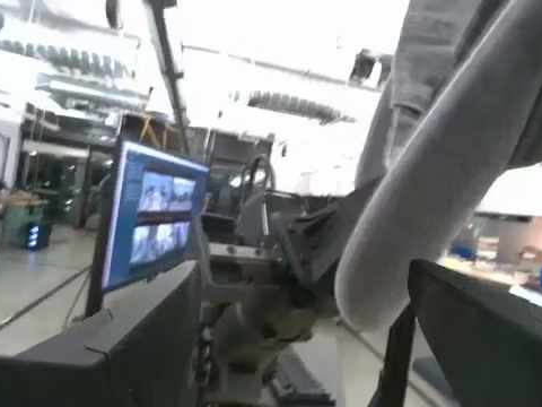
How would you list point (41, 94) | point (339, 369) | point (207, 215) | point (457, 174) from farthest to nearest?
point (41, 94) > point (339, 369) > point (207, 215) > point (457, 174)

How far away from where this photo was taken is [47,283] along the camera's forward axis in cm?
454.7

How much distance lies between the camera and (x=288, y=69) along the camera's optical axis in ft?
15.37

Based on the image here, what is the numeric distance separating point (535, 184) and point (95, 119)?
633.0 cm

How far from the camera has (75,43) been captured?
4.13m

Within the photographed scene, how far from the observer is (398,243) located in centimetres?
12.3

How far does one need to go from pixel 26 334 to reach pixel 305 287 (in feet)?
12.22

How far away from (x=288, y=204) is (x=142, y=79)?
15.654 feet

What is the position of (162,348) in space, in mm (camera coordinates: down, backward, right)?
(31, -78, -23)

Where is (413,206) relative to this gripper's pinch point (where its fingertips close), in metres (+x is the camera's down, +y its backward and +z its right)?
(-0.019, -0.008, 0.037)

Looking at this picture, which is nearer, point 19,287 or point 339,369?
point 339,369

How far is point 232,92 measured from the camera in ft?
15.32

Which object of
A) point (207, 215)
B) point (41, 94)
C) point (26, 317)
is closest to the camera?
point (207, 215)

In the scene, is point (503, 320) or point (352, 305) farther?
point (352, 305)

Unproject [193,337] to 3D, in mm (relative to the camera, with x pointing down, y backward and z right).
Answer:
(36, -98, -21)

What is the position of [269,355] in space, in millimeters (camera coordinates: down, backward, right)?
(124, -296, -1)

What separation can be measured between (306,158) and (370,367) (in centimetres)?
307.8

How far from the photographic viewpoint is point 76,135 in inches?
218.83

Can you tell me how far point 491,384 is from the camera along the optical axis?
72mm

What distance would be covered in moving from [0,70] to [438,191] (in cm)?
615.7

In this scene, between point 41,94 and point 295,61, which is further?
point 41,94

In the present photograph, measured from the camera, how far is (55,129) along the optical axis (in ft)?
17.96

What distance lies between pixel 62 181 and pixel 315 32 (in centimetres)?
431.0

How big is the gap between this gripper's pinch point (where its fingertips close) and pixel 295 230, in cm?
14.3

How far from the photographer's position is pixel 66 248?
597.2 centimetres

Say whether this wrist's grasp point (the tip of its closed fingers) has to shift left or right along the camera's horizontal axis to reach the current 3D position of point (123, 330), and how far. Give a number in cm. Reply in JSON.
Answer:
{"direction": "left", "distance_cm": 3.6}

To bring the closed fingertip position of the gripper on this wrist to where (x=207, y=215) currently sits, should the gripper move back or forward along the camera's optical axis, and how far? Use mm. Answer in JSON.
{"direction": "forward", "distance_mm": 143}
